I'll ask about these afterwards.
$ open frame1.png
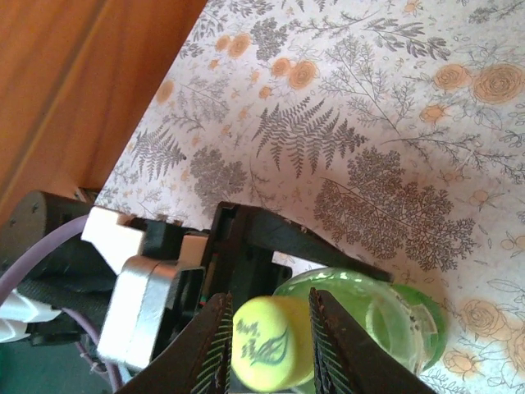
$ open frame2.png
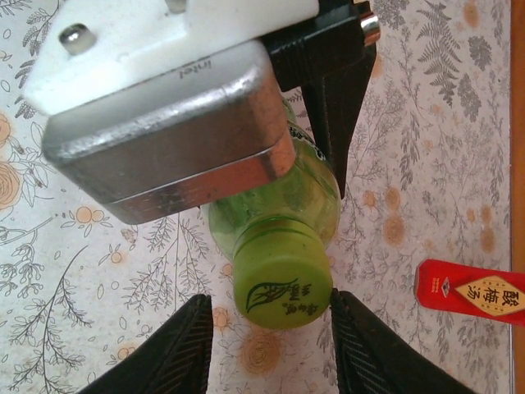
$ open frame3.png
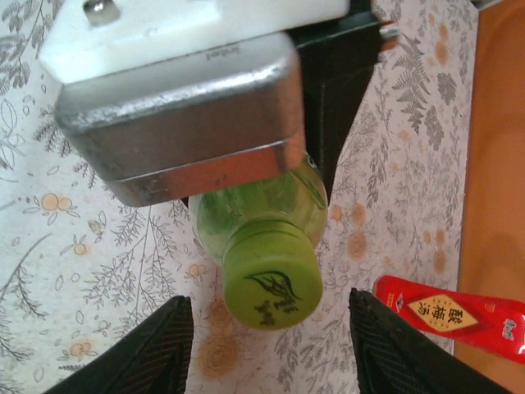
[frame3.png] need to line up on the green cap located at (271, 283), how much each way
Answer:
Right by 0.0 cm, then up by 0.9 cm.
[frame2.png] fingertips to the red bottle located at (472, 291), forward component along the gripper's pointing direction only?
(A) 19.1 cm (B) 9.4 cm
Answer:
A
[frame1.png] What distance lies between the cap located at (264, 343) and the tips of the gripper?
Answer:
1.6 cm.
